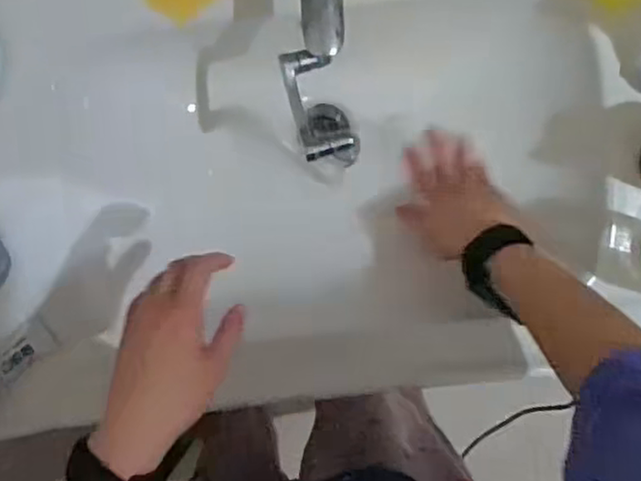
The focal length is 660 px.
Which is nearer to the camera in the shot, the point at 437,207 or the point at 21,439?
the point at 21,439

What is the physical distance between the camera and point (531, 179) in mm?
658

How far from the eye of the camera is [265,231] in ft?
2.35

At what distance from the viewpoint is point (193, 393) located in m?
0.42

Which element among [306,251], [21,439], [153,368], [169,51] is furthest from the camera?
[306,251]

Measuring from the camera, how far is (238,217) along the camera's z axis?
0.71 meters

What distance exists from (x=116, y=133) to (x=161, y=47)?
0.312 feet

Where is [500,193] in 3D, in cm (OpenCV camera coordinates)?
(18.1, -4.8, 67.7)

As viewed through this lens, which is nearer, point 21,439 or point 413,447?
point 21,439

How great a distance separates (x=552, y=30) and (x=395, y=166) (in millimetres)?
198

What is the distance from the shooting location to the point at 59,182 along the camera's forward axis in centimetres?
59.9

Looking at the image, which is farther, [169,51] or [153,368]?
[169,51]

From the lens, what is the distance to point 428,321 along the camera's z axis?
703 mm

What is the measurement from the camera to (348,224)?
718 millimetres

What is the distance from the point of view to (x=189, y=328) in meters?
0.43

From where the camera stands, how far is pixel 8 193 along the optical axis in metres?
0.58

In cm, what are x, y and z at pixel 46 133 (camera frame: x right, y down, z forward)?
(-24.8, -9.6, 58.8)

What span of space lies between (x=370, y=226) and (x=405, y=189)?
0.05 m

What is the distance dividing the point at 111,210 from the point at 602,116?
0.47 meters

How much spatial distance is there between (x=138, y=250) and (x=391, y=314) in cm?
27.5

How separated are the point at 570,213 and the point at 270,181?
303 mm

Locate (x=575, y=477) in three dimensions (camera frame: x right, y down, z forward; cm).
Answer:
(16.7, 15.5, 43.9)

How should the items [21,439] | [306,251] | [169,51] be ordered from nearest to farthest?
[21,439] → [169,51] → [306,251]
